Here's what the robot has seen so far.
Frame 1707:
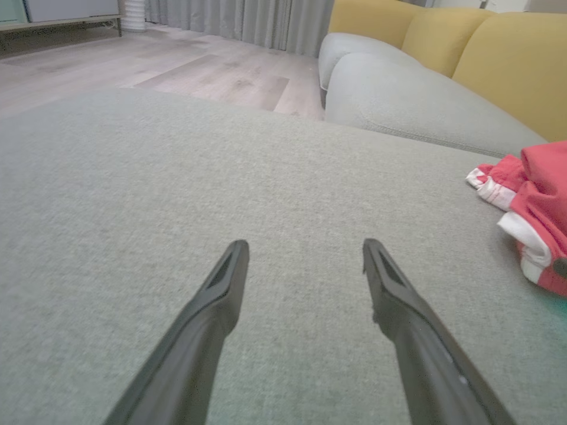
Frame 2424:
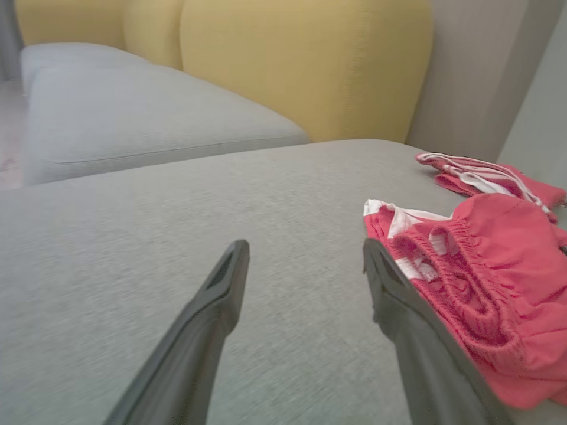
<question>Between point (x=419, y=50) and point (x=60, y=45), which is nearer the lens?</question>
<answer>point (x=419, y=50)</answer>
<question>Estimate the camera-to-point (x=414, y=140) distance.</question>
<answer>around 0.85 meters</answer>
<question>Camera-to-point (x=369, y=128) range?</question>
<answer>around 0.73 meters</answer>
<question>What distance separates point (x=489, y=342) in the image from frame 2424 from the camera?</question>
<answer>around 0.15 meters</answer>
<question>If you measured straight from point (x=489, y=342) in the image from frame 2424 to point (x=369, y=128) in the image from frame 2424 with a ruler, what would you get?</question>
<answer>around 0.66 meters</answer>
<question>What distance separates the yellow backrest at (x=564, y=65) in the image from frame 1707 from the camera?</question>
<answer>around 0.75 meters</answer>
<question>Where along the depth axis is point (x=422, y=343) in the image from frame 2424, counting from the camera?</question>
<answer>around 0.06 meters</answer>
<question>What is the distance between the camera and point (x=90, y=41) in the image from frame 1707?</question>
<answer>around 2.22 meters</answer>
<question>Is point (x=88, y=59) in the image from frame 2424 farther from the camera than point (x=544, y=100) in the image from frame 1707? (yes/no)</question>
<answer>yes</answer>
